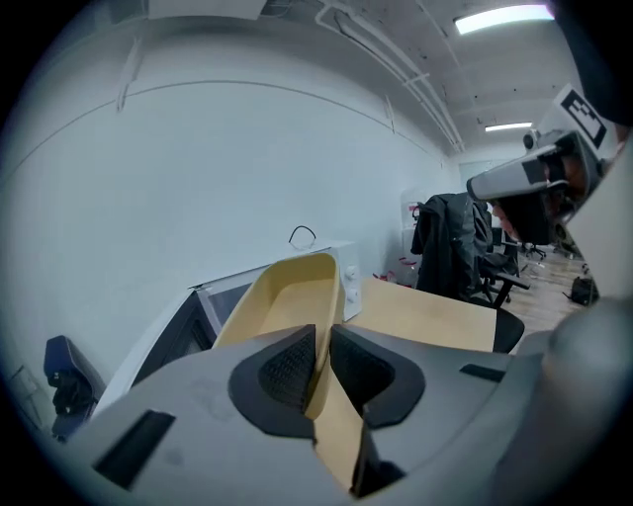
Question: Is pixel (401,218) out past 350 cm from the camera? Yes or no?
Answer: no

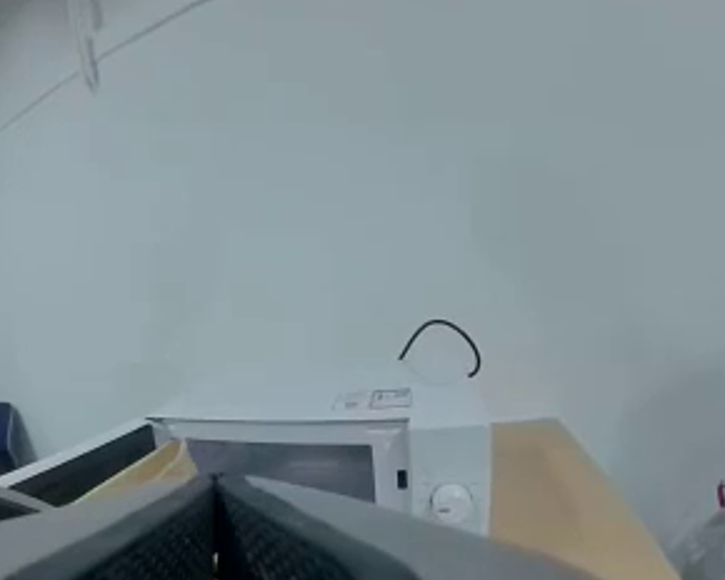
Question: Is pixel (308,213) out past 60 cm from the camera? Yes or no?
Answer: yes

